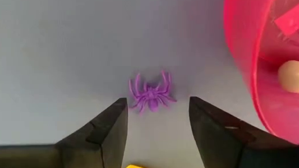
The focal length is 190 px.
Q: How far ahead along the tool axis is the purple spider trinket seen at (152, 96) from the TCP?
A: ~0.7 cm
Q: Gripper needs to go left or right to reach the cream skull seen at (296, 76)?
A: right
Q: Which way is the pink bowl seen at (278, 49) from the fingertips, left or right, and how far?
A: 6.2 cm right
